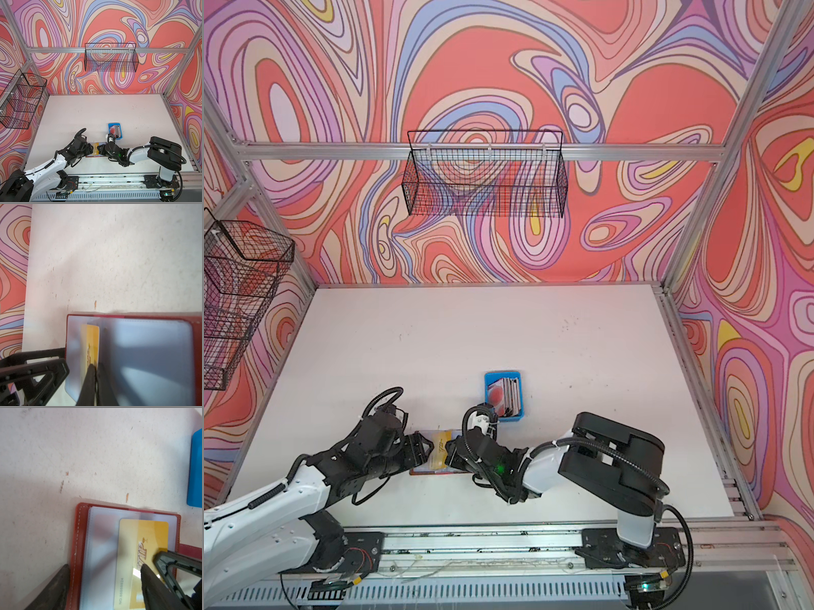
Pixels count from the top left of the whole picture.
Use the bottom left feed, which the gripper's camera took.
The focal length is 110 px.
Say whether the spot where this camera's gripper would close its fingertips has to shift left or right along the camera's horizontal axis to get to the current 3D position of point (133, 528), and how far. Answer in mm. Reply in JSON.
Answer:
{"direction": "right", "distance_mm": 28}

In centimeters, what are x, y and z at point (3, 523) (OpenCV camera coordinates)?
(-6.5, 0.9, 7.9)

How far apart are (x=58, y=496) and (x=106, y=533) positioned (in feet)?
0.163

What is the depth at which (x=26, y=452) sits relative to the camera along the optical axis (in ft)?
0.269

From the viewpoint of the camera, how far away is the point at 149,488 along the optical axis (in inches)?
5.42

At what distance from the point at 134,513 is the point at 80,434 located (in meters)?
0.083

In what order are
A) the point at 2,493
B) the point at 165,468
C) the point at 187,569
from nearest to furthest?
the point at 2,493 < the point at 187,569 < the point at 165,468

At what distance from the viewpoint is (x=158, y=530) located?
0.116m

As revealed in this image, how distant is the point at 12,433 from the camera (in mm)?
78

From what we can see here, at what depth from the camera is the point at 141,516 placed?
11.4 centimetres

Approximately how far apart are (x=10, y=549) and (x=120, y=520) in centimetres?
8.6

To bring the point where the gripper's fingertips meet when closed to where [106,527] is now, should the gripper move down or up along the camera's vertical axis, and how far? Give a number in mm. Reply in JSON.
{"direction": "up", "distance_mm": 34}

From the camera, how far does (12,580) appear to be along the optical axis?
0.083 metres

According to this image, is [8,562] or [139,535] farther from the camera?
[139,535]

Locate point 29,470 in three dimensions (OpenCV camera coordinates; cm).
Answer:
(-5.1, -2.6, 8.4)

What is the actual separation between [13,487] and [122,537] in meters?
0.093

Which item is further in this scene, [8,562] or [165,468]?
[165,468]

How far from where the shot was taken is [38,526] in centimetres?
8.8

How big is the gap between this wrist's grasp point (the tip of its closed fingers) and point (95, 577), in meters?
0.012

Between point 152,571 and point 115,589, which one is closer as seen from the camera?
point 152,571

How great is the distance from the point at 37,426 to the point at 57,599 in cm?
11.2

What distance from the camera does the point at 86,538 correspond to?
0.097 meters

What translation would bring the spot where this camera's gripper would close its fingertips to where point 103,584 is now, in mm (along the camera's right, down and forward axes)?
(-1, 14, 7)

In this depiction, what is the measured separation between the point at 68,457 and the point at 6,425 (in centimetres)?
4.1

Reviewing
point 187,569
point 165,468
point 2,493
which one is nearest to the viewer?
point 2,493

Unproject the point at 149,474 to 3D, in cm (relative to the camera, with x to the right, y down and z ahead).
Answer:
(6.1, -4.0, 13.7)

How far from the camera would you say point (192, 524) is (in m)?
0.191
